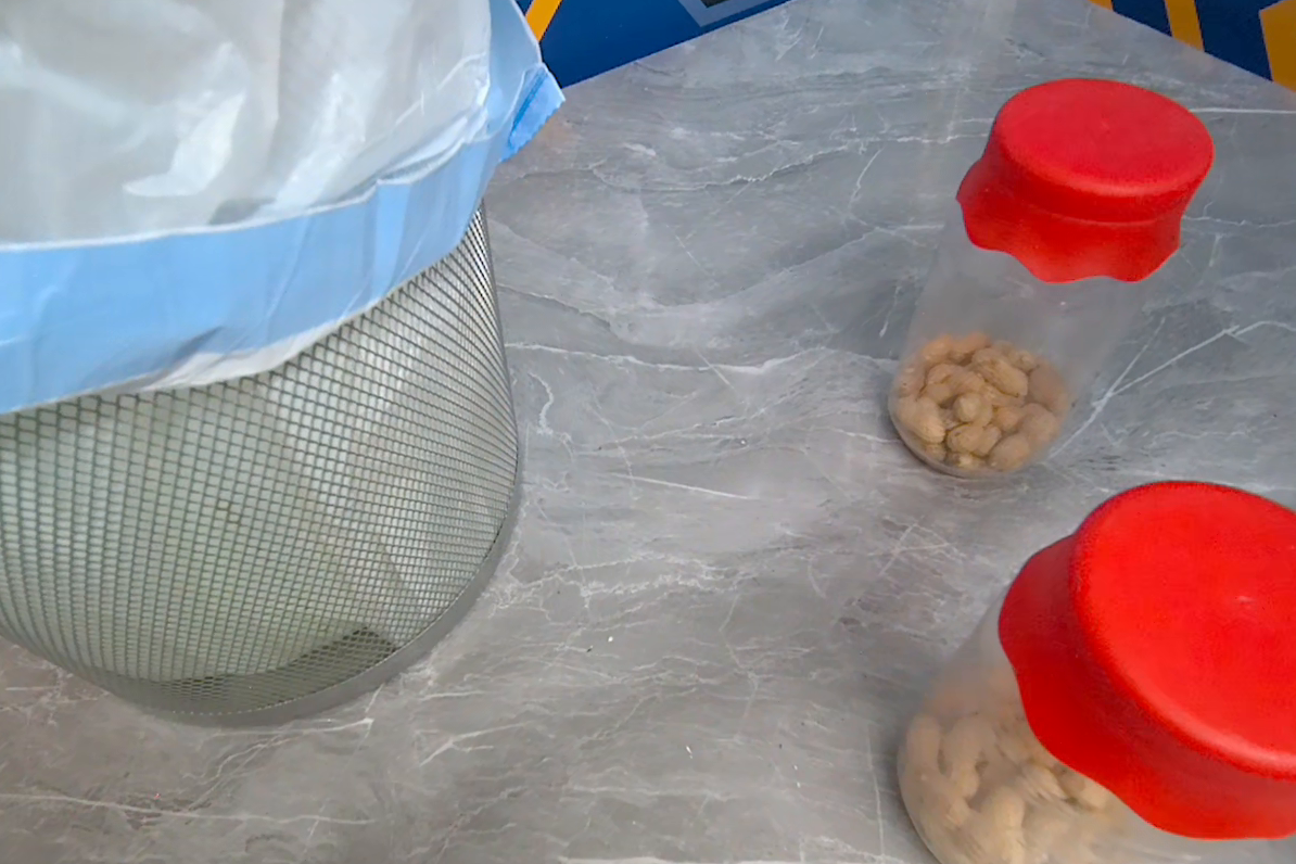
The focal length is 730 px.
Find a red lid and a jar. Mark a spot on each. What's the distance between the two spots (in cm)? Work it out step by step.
Red lid: at (1214, 649), depth ≈ 14.9 cm
Jar: at (1062, 229), depth ≈ 23.7 cm
Gap in the image plane ≈ 11.8 cm
Depth gap = 23.7 − 14.9 = 8.8 cm
Distance = √(gap in the image plane² + depth gap²) = √(11.8² + 8.8²) = 14.7 cm
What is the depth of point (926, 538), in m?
0.316
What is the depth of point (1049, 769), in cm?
17.1
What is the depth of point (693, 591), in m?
0.309
